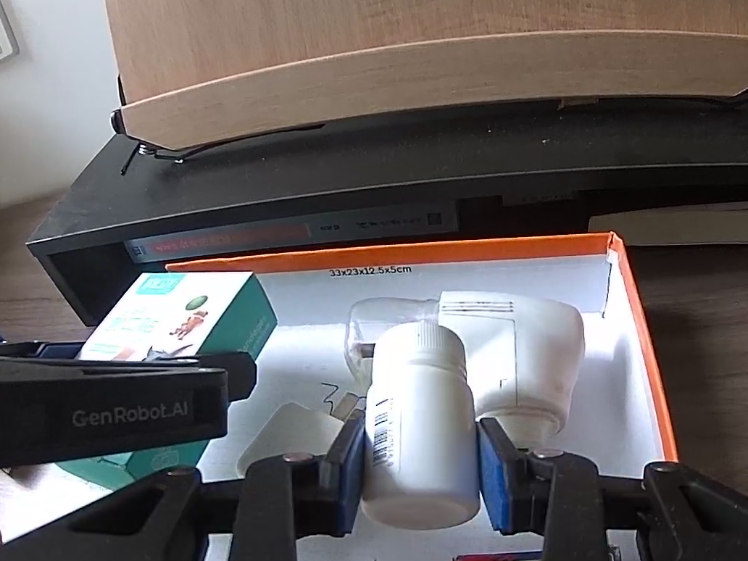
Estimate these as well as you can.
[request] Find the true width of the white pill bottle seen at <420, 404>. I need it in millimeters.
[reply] Approximately 27 mm.
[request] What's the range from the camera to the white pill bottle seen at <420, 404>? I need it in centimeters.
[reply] I'd say 13.0 cm.
